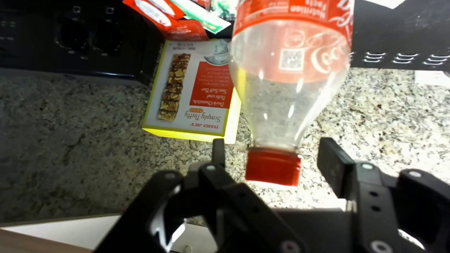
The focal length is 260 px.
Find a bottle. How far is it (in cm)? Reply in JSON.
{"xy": [291, 44], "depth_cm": 12.9}
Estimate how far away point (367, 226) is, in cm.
7.7
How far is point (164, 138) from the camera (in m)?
0.52
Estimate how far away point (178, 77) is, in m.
0.40
